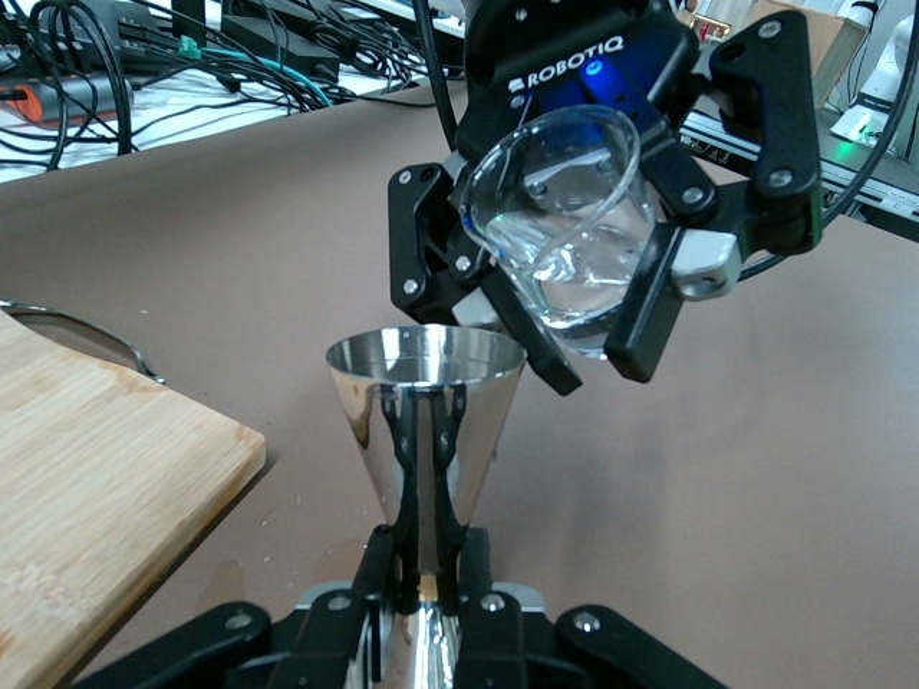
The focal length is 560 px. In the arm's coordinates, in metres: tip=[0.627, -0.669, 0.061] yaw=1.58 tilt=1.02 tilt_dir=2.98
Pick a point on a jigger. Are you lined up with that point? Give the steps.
Jigger: at (425, 395)
Going straight down, the gripper lands at: (429, 560)
Offset right in the image: about -0.015 m
Offset up in the image: about -0.003 m
Image right, in the arm's axes = (cos(yaw), sin(yaw)) = (cos(1.58), sin(1.58)) = (-0.009, 1.000)
Image up, in the arm's axes = (-sin(yaw), cos(yaw)) = (-1.000, -0.009)
Move = offset right * image right + offset up * image up = -0.015 * (-0.009, 1.000) + (-0.003) * (-1.000, -0.009) = (0.003, -0.015) m
New position = tip + move = (0.627, -0.669) + (0.003, -0.015) = (0.630, -0.684) m
Length of the move = sqrt(0.003^2 + (-0.015)^2) = 0.015 m
Lined up (within 0.02 m)? 0.015 < 0.02, so yes
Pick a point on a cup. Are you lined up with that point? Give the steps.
Cup: at (565, 230)
Going straight down, the gripper lands at: (429, 560)
Offset right in the image: about 0.024 m
Offset up in the image: about 0.069 m
Image right, in the arm's axes = (cos(yaw), sin(yaw)) = (cos(1.58), sin(1.58)) = (-0.009, 1.000)
Image up, in the arm's axes = (-sin(yaw), cos(yaw)) = (-1.000, -0.009)
Move = offset right * image right + offset up * image up = 0.024 * (-0.009, 1.000) + 0.069 * (-1.000, -0.009) = (-0.069, 0.023) m
New position = tip + move = (0.627, -0.669) + (-0.069, 0.023) = (0.558, -0.646) m
Length of the move = sqrt((-0.069)^2 + 0.023^2) = 0.073 m
Lined up (within 0.02 m)? 0.073 >= 0.02, so no
